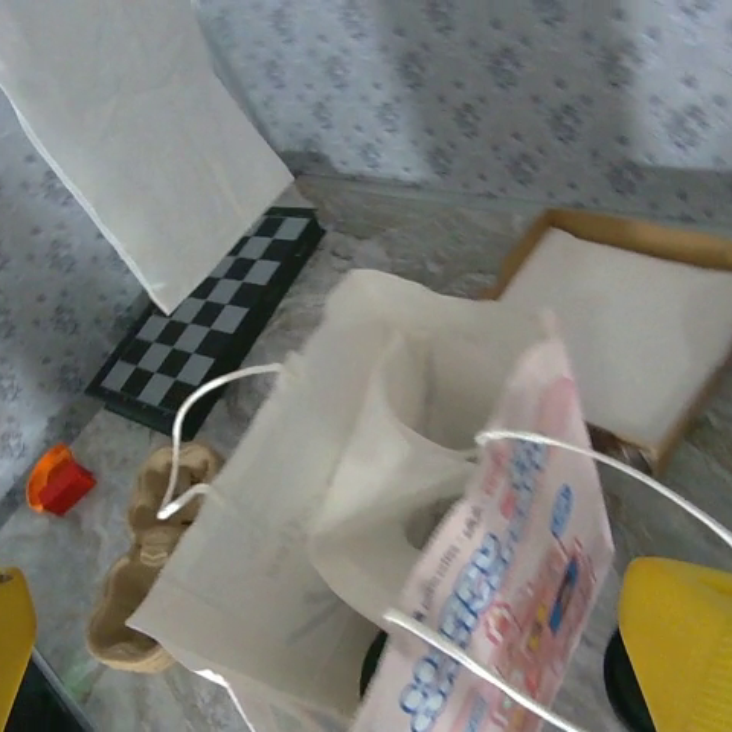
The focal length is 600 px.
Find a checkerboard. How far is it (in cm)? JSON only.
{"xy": [174, 351], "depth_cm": 76.5}
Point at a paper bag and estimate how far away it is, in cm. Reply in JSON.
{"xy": [238, 606], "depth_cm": 29.8}
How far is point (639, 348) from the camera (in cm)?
52.2
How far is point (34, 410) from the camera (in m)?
0.82
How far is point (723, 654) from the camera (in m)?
0.07
